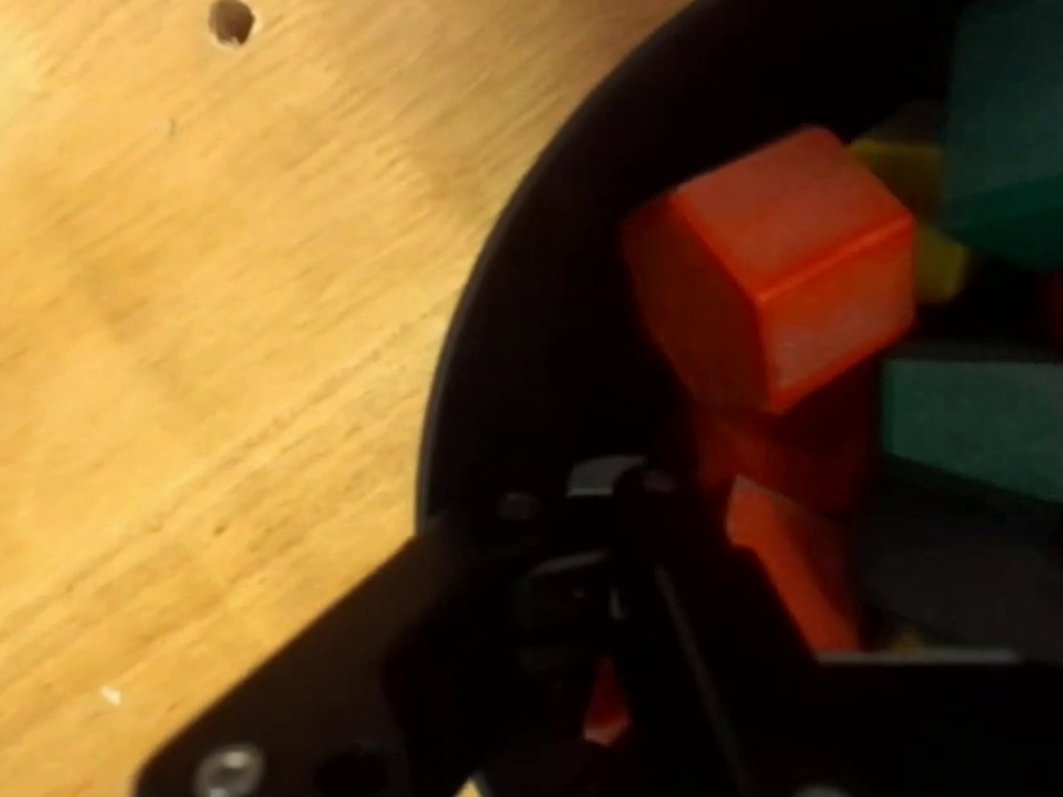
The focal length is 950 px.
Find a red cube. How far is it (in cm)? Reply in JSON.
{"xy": [767, 248], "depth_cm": 12.1}
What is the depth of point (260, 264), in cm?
19.9
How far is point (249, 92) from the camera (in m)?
0.192
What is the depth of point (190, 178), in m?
0.198
